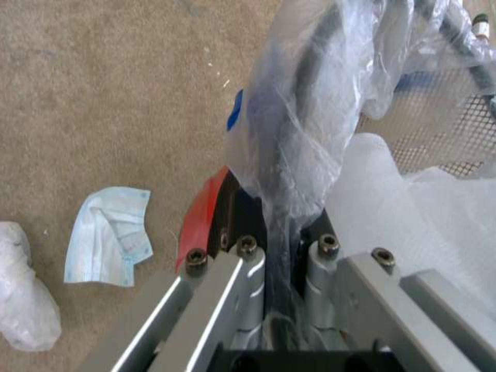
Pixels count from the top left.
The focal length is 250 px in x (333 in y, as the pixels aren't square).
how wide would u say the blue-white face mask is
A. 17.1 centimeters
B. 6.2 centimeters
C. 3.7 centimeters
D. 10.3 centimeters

D

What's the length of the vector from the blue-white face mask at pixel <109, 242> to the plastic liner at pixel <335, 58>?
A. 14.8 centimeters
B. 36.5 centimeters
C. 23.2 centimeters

B

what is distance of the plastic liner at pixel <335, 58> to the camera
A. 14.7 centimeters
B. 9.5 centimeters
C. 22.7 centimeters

B

